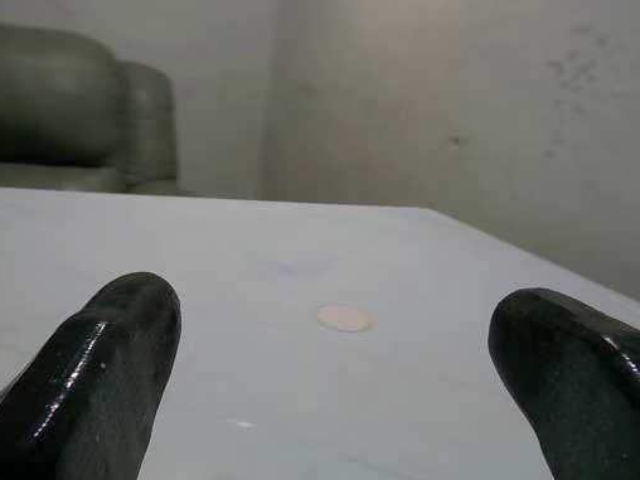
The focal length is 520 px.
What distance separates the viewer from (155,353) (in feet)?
0.280

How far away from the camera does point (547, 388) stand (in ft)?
0.275

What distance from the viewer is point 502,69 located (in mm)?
892

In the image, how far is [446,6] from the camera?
97.7 centimetres

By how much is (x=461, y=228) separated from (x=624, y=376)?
0.771 meters

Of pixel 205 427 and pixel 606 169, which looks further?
pixel 606 169

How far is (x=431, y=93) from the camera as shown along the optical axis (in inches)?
40.09

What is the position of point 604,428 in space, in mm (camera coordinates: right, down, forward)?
(39, 26, 70)

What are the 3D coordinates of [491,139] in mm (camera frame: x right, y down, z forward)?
(302, -178, 907)

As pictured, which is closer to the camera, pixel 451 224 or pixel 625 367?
pixel 625 367

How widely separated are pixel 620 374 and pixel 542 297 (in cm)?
2.5

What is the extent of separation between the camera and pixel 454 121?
3.184 ft

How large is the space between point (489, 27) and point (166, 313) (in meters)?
0.957

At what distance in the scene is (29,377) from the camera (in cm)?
6.2

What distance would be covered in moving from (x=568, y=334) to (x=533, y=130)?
33.79 inches

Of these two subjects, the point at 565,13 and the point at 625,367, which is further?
the point at 565,13

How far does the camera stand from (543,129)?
842 millimetres

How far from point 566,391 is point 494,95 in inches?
35.76

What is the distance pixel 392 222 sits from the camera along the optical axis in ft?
2.579

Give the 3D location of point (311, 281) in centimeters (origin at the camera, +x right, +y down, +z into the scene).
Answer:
(-0.8, 3.9, 48.8)

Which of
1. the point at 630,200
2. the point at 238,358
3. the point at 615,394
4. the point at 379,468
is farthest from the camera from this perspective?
the point at 630,200

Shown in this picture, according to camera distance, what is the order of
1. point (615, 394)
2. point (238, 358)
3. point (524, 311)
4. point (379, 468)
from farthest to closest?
1. point (238, 358)
2. point (379, 468)
3. point (524, 311)
4. point (615, 394)

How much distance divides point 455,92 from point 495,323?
3.082 feet
